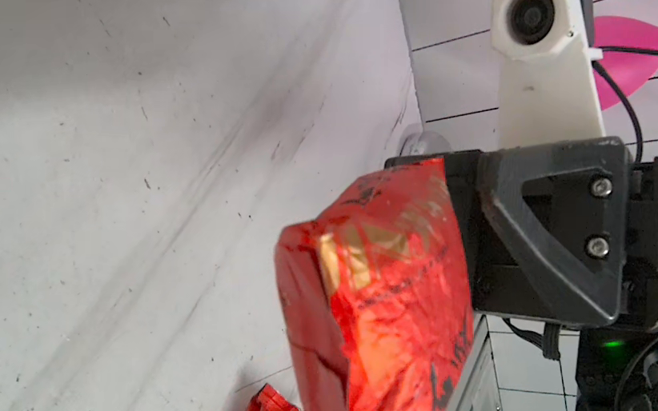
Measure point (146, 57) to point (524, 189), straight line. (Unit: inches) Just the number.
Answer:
7.3
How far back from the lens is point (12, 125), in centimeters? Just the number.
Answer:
20.4
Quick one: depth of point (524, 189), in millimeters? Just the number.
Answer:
192
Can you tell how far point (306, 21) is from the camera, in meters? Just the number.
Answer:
0.399
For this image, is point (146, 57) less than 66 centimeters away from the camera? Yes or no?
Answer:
Yes
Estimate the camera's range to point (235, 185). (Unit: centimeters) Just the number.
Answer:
31.3
